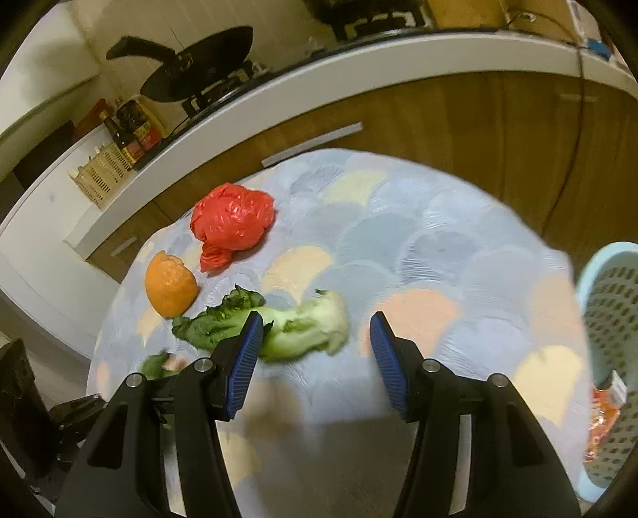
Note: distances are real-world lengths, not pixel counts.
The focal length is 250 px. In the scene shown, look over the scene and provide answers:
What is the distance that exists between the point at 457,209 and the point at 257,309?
0.497ft

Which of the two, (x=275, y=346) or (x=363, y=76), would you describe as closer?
(x=275, y=346)

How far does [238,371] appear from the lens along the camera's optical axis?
0.077 meters

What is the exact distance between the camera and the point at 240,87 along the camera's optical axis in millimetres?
426

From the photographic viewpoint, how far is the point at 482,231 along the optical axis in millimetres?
137

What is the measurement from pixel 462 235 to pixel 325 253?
9.9 cm

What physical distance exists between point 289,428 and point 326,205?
175 mm

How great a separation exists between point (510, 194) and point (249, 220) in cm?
44.9

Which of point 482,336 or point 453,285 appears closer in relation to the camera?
point 482,336

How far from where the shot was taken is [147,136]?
2.084ft

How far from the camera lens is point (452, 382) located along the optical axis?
0.064m

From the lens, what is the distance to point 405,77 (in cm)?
21.6

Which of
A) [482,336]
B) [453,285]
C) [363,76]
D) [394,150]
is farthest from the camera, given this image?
[394,150]

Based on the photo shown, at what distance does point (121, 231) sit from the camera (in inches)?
15.84

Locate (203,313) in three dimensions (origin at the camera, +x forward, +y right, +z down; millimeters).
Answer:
(147, -76, 35)

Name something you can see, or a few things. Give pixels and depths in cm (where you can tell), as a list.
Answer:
- black pan (191, 67): 32.2 cm
- pale blue perforated basket (609, 338)

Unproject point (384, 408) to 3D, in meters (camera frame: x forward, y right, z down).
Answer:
(0.105, 0.033, 0.075)

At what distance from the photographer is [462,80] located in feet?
0.691
